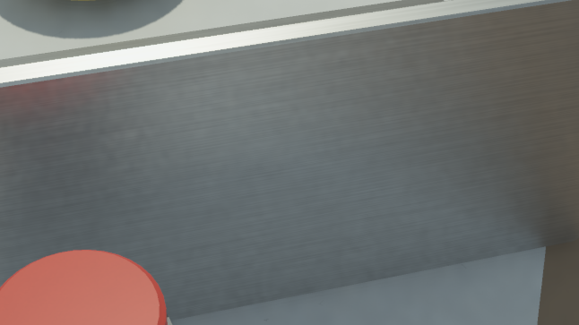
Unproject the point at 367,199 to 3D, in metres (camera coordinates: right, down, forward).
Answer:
(0.033, 0.016, 0.463)

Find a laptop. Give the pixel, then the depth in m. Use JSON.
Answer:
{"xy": [290, 143], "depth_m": 0.411}

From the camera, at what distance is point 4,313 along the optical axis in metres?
0.34

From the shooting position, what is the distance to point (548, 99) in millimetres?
433

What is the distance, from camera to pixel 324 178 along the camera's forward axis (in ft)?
1.44

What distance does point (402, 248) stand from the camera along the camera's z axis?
0.51 m

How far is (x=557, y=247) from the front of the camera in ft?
1.82

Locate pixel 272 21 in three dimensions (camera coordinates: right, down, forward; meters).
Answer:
(-0.010, -0.087, 0.669)

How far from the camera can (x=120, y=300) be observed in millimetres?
341

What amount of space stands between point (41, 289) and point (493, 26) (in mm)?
179

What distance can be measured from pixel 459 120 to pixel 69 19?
33.9 centimetres

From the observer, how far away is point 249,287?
50.6 centimetres

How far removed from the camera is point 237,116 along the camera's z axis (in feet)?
1.27
